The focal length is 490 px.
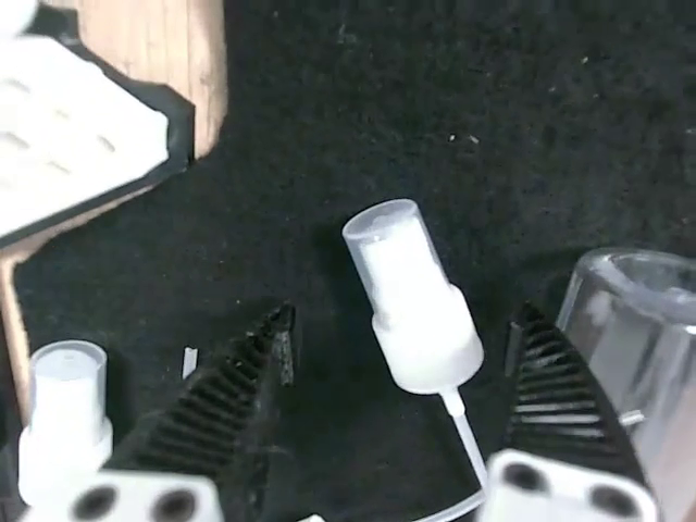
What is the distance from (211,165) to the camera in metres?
0.115

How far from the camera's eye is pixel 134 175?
0.349 ft

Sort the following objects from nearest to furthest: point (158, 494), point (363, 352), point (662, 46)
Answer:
1. point (158, 494)
2. point (662, 46)
3. point (363, 352)

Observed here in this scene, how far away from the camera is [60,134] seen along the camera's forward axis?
9.6cm

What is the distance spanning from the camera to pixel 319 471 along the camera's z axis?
0.501 ft

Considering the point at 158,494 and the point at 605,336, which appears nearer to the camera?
the point at 158,494

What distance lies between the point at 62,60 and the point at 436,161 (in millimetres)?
79

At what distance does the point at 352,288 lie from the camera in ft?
0.419

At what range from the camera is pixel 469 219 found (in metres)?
0.120

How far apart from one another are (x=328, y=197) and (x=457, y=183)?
0.100 feet

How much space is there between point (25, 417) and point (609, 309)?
16.4 cm

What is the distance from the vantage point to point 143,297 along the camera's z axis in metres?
0.129

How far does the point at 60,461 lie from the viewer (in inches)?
5.23

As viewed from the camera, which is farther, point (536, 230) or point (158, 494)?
point (536, 230)

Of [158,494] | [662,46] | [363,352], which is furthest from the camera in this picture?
[363,352]

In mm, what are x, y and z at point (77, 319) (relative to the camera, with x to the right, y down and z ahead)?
(-70, 17, 132)

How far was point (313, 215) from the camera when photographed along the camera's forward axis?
120mm

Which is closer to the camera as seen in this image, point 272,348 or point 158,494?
point 158,494

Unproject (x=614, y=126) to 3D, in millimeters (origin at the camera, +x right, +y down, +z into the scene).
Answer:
(61, -29, 111)

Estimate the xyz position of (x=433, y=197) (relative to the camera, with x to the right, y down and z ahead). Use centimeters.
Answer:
(2.2, -1.4, 11.8)

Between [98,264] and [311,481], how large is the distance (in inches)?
3.57

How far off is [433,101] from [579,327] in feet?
0.226

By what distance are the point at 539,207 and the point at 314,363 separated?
2.81 inches
